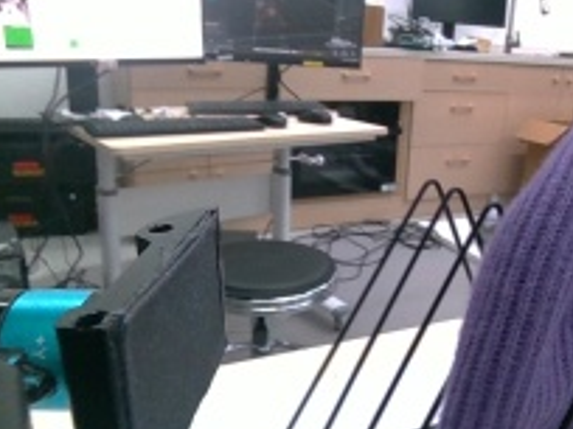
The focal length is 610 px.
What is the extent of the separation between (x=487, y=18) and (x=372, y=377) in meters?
3.432

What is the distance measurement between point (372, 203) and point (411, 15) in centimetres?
110.4

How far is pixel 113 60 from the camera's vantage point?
1.704 meters

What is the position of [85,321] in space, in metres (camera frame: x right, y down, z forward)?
(-0.023, 0.012, 0.074)

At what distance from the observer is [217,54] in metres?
1.931

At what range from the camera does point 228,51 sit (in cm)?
193.9

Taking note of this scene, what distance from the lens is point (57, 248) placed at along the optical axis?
264.3 cm

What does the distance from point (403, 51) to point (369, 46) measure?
166 millimetres

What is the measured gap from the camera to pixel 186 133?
5.243ft

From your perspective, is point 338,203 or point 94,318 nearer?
point 94,318

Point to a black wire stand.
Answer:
(366,399)

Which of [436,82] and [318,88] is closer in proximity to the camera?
[318,88]

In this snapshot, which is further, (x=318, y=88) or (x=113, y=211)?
(x=318, y=88)

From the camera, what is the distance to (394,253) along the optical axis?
2.658 metres

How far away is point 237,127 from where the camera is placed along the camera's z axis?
168.1 cm

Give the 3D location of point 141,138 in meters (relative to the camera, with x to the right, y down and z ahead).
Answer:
(-0.338, -0.181, 1.519)

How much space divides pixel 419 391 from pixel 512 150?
3.068m

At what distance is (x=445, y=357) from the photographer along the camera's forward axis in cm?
50.2
